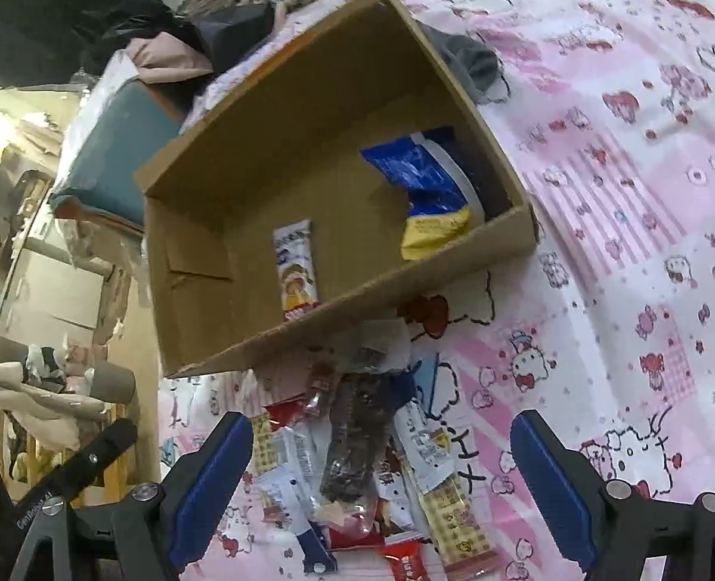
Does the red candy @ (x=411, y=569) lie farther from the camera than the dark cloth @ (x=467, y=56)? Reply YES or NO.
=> NO
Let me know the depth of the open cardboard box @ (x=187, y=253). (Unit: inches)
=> It's roughly 13.0 inches from the lens.
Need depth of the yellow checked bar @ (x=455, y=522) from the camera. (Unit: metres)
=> It's about 0.178 metres away.
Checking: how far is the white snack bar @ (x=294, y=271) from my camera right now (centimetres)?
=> Its depth is about 30.9 centimetres.
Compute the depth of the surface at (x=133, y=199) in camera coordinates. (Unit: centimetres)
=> 59.2 centimetres or so.
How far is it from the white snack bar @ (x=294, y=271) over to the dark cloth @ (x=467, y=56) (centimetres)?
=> Approximately 25.1 centimetres.
